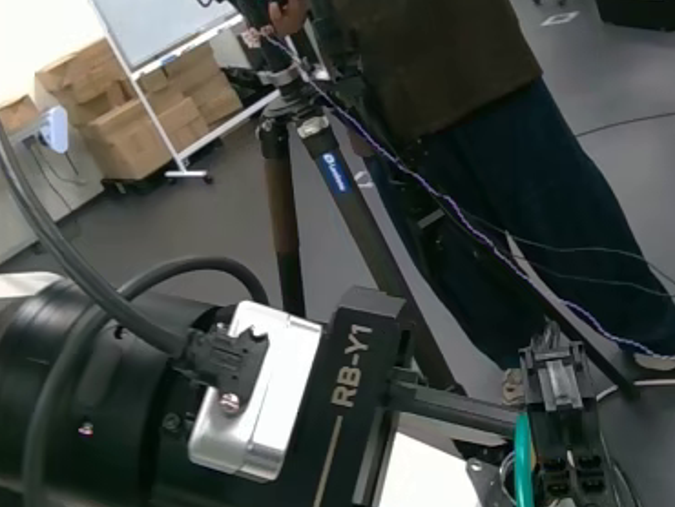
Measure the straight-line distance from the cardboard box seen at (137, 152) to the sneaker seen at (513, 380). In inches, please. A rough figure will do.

That's roughly 148 inches.

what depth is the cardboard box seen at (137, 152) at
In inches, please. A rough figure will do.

Maybe 193 inches.

